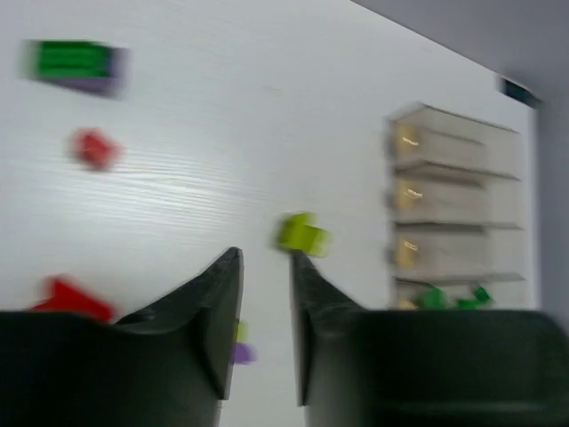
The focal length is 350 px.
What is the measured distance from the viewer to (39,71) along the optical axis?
31.6 cm

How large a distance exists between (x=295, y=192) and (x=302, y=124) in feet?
0.29

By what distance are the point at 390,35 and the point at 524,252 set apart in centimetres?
46.5

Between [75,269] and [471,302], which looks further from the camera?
[471,302]

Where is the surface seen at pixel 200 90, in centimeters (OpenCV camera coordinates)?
(-8.6, -14.0, 38.6)

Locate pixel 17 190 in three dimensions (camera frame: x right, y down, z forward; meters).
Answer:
(-0.230, -0.023, 0.304)

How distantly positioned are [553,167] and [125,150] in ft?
2.72

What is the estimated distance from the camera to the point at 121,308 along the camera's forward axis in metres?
0.34

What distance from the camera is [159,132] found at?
0.36m

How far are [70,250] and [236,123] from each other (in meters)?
0.22

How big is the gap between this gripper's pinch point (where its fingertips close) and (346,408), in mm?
104

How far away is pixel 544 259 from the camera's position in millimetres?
714

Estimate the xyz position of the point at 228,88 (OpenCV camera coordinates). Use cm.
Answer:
(-5.6, -14.8, 40.1)

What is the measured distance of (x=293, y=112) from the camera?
43.9 cm

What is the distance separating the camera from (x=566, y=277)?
26.90 inches

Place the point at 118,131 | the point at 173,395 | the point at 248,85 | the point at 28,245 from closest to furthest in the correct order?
the point at 173,395, the point at 28,245, the point at 118,131, the point at 248,85

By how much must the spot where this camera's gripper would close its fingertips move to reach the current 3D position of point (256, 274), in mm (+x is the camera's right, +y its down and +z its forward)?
(-19, 49, 252)

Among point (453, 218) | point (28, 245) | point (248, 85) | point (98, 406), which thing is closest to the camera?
point (98, 406)

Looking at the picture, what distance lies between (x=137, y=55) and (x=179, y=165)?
120 millimetres

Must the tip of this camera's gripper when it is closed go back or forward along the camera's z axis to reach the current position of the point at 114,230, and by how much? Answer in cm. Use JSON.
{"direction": "forward", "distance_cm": 18.8}

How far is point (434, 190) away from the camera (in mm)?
545

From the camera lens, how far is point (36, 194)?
310mm

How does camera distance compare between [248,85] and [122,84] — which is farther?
[248,85]

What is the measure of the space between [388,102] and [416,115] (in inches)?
1.78

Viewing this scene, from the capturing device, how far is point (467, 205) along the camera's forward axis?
58.0cm

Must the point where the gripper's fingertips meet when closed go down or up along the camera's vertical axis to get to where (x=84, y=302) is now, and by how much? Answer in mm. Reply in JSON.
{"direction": "down", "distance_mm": 57}

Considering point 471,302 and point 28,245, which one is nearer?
point 28,245
